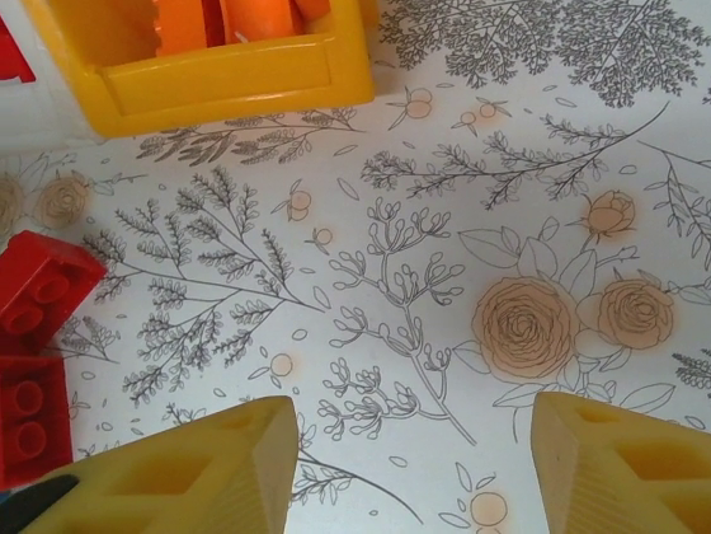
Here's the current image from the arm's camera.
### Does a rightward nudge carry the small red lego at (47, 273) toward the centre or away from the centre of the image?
Toward the centre.

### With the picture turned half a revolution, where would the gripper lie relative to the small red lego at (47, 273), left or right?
Left.

